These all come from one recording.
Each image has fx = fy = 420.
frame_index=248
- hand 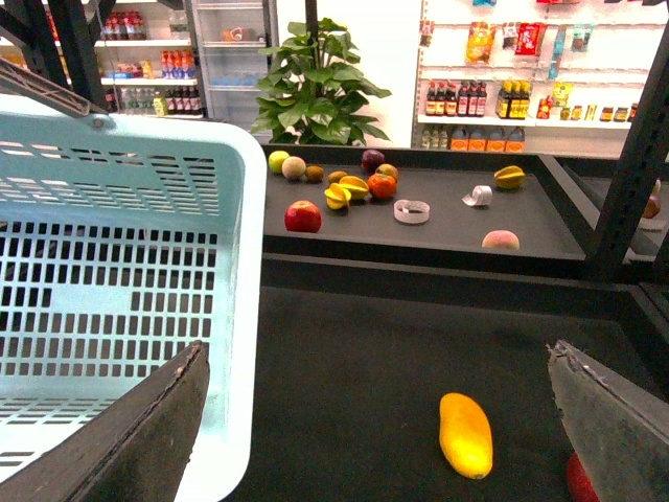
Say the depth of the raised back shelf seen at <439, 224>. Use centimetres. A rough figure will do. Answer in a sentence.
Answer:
As far as I can tell, the raised back shelf seen at <439, 224> is 112 cm from the camera.
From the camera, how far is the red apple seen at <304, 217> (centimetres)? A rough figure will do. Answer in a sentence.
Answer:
In camera coordinates, the red apple seen at <304, 217> has a depth of 104 cm.
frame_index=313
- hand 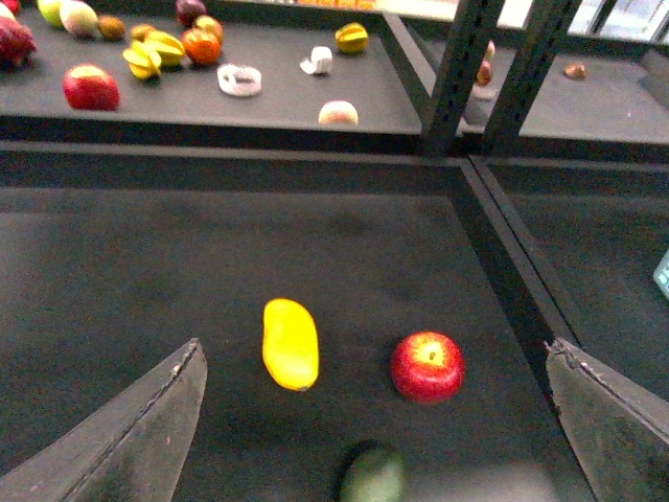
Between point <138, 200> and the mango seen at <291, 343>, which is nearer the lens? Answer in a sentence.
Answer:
Comparing the mango seen at <291, 343> and point <138, 200>, the smaller distance from the camera belongs to the mango seen at <291, 343>.
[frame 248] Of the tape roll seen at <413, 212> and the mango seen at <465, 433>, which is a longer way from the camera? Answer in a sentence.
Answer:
Checking the tape roll seen at <413, 212> against the mango seen at <465, 433>, the farther from the camera turns out to be the tape roll.
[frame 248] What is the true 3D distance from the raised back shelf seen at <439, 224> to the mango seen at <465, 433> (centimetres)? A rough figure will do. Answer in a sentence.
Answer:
The vector from the raised back shelf seen at <439, 224> to the mango seen at <465, 433> has a length of 69 cm.
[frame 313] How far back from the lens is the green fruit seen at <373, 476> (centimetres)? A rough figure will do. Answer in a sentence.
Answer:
The green fruit seen at <373, 476> has a depth from the camera of 38 cm.
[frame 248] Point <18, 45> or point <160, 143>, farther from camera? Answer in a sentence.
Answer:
Of point <18, 45> and point <160, 143>, the one farther from the camera is point <18, 45>.
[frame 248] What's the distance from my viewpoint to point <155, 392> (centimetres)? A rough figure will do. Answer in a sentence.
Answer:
From where the picture was taken, point <155, 392> is about 8 cm away.
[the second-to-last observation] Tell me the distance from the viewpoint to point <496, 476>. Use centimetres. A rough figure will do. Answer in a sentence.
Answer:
The range from the camera to point <496, 476> is 52 cm.
